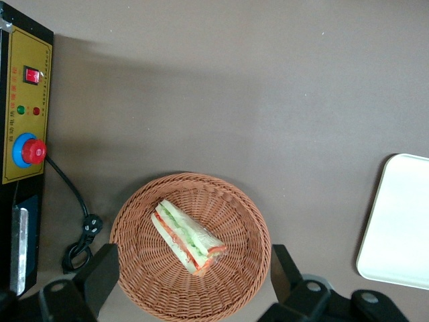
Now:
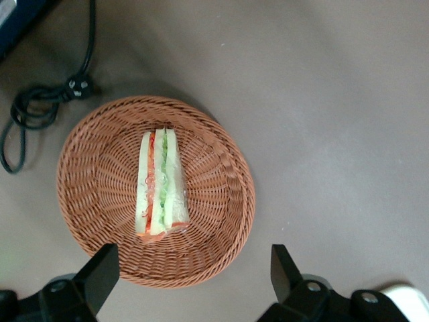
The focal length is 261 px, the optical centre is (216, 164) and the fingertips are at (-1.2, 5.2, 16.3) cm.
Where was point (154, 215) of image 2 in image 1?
[194, 255]
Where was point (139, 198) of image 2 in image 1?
[177, 253]
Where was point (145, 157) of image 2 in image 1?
[162, 229]
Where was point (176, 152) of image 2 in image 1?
[177, 210]
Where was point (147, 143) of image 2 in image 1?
[157, 220]
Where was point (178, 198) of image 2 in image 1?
[200, 234]
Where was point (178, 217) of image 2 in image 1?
[209, 244]
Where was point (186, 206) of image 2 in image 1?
[213, 236]
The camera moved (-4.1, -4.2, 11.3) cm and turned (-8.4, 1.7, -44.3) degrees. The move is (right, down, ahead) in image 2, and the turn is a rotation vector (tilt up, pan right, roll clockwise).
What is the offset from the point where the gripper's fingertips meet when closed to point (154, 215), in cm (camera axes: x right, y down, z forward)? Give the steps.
In image 1: (194, 255)
Lens distortion: small
Corrected for the turn = (194, 255) rotated by (8.4, -1.7, 44.3) degrees = (146, 175)
Disparity in y = 175 − 215 = -40 px
Pixels from centre = 175 − 164 = 11 px
Depth = (focal length × move down − pixels from centre × move ahead) / disparity = (261 × (-4.2) − 11 × 11.3) / (-40) = (-1096.2 − 124.3) / (-40) = -1220.5 / (-40) = 30.5 cm
Right of the camera = (x − centre x) × depth / focal length = (154 − 216) × 30.5 / 261 = -7.2 cm
Down from the camera = (y − centre y) × depth / focal length = (215 − 164) × 30.5 / 261 = 6.0 cm
From the fingertips = (right, down, depth) − fingertips = (-7.2, 6.0, 30.5) − (-1.2, 5.2, 16.3) = (-6.0, 0.8, 14.2) cm
Between the fingers? no
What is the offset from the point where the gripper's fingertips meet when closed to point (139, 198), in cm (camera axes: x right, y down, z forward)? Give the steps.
In image 1: (177, 253)
Lens distortion: small
Corrected for the turn = (177, 253) rotated by (8.4, -1.7, 44.3) degrees = (135, 163)
Disparity in y = 163 − 198 = -35 px
Pixels from centre = 163 − 164 = -1 px
Depth = (focal length × move down − pixels from centre × move ahead) / disparity = (261 × (-4.2) − (-1) × 11.3) / (-35) = (-1096.2 − (-11.3)) / (-35) = -1084.9 / (-35) = 31.0 cm
Right of the camera = (x − centre x) × depth / focal length = (139 − 216) × 31.0 / 261 = -9.1 cm
Down from the camera = (y − centre y) × depth / focal length = (198 − 164) × 31.0 / 261 = 4.0 cm
From the fingertips = (right, down, depth) − fingertips = (-9.1, 4.0, 31.0) − (-1.2, 5.2, 16.3) = (-7.9, -1.2, 14.7) cm
Between the fingers? no
